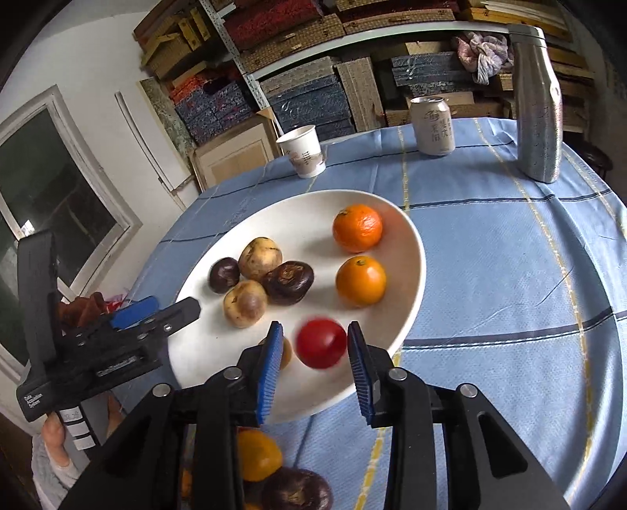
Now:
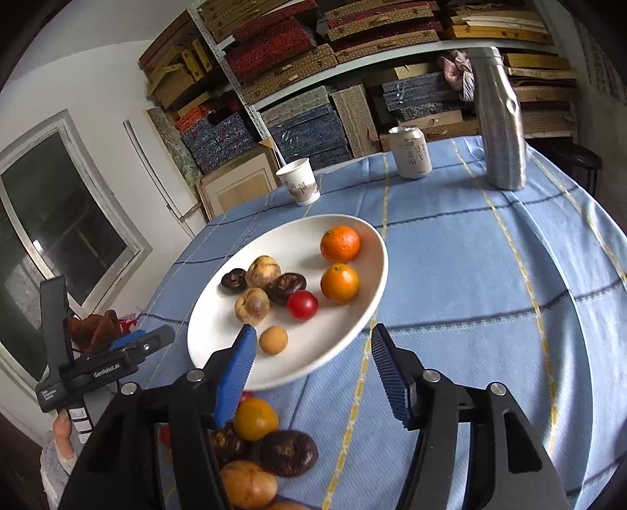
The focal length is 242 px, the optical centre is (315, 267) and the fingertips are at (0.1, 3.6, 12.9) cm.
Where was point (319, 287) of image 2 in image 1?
[333, 283]
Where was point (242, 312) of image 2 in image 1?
[232, 312]
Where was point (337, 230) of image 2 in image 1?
[356, 210]
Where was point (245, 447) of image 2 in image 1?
[245, 487]
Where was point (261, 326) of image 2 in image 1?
[255, 331]
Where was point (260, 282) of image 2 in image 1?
[259, 270]
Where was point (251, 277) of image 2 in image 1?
[246, 264]
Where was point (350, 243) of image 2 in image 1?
[372, 227]
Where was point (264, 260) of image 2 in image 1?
[263, 243]
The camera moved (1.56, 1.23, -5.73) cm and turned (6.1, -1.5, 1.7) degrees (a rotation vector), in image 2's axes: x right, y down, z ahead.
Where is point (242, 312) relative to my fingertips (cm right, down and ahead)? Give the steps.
Match in image 1: (232, 312)
Lens distortion: small
Corrected for the turn = (232, 312) rotated by (-6.1, 1.5, -1.7) degrees = (239, 341)
Disparity in y = 341 - 312 = 29 px
Pixels from centre = 341 - 267 = 74 px
Depth = (focal length × move down - pixels from centre × move ahead) / disparity = (242 × 1.23 - 74 × (-5.73)) / 29 = (297.66 - (-424.02)) / 29 = 721.68 / 29 = 24.9 cm
Right of the camera ≈ -7.8 cm
Down from the camera ≈ 4.8 cm
From the fingertips = (right, down, depth) - fingertips = (-7.8, 4.8, 24.9) - (0.1, 3.6, 12.9) = (-7.9, 1.2, 12.0) cm
Would closing now pinch that exact spot? no
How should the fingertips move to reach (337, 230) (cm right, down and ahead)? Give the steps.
Match in image 1: (356, 210)
Lens distortion: small
Corrected for the turn = (356, 210) rotated by (-6.1, 1.5, -1.7) degrees = (360, 235)
Disparity in x = 360 - 337 = 23 px
Pixels from centre = 360 - 315 = 45 px
Depth = (focal length × move right - pixels from centre × move ahead) / disparity = (242 × 1.56 - 45 × (-5.73)) / 23 = (377.52 - (-257.85)) / 23 = 635.37 / 23 = 27.6 cm
Right of the camera = (x - centre x) × depth / focal length = (337 - 315) × 27.6 / 242 = 2.5 cm
Down from the camera = (y - centre y) × depth / focal length = (230 - 267) × 27.6 / 242 = -4.2 cm
From the fingertips = (right, down, depth) - fingertips = (2.5, -4.2, 27.6) - (0.1, 3.6, 12.9) = (2.4, -7.8, 14.7) cm
Would closing now pinch that exact spot? no
